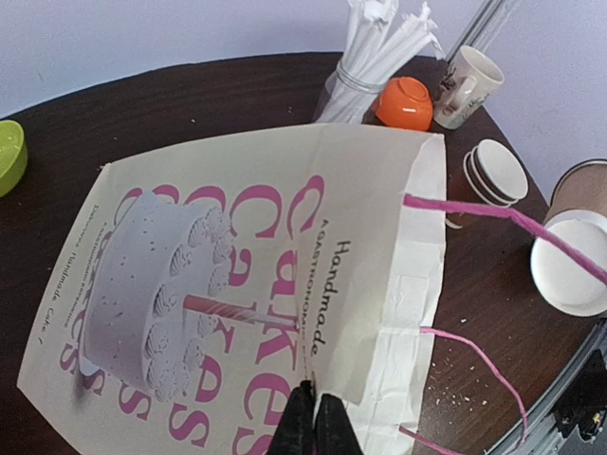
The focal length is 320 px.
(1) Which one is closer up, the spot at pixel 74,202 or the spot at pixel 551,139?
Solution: The spot at pixel 74,202
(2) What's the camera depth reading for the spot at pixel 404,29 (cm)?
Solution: Approximately 27.3 centimetres
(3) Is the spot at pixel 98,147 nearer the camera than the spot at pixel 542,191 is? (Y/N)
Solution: Y
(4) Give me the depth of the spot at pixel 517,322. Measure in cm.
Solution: Approximately 40.1 centimetres
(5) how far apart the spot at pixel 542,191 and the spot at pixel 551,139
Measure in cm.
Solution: Approximately 11.8 centimetres
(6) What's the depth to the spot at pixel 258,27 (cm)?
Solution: Approximately 45.0 centimetres
